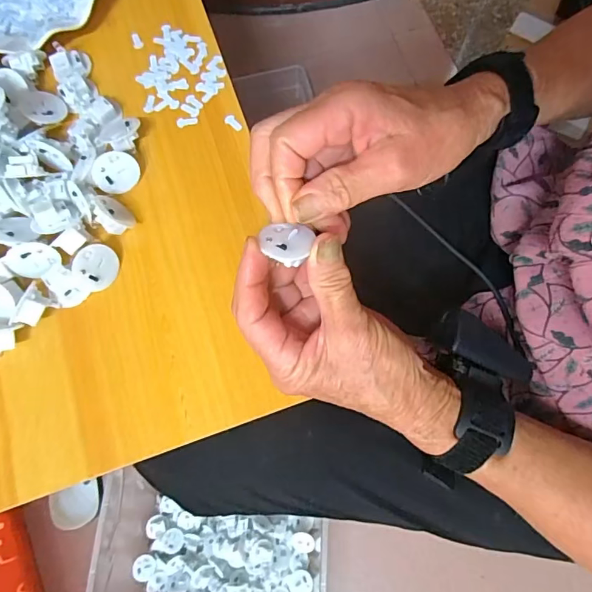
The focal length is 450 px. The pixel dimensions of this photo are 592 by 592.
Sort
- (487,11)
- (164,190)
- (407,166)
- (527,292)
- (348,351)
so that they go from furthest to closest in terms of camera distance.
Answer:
(487,11) → (164,190) → (527,292) → (348,351) → (407,166)

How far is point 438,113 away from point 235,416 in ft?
0.730

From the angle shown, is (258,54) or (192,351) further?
(258,54)

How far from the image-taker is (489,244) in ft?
1.210

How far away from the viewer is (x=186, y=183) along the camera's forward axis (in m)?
0.349

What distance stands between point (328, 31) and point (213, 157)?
906mm

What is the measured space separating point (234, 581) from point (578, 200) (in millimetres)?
680

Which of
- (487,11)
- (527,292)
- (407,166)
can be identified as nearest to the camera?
(407,166)

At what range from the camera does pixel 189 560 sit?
0.704 meters

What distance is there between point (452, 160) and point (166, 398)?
9.17 inches

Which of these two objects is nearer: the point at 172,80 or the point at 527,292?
the point at 527,292

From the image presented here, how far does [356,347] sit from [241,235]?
142mm

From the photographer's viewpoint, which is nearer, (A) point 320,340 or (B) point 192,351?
(A) point 320,340

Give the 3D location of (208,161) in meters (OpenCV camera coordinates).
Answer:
(-0.069, -0.108, 0.354)

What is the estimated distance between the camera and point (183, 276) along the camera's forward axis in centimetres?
32.9

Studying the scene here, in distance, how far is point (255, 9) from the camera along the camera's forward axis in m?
1.024

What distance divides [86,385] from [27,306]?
0.219 feet

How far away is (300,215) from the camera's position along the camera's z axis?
0.799 ft

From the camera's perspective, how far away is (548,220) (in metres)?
0.319

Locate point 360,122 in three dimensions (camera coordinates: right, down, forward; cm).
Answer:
(3.3, -8.9, 22.4)

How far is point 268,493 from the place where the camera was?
0.352 m

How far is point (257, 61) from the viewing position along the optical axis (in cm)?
110.1

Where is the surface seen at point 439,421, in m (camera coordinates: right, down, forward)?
(0.084, 0.072, 0.266)
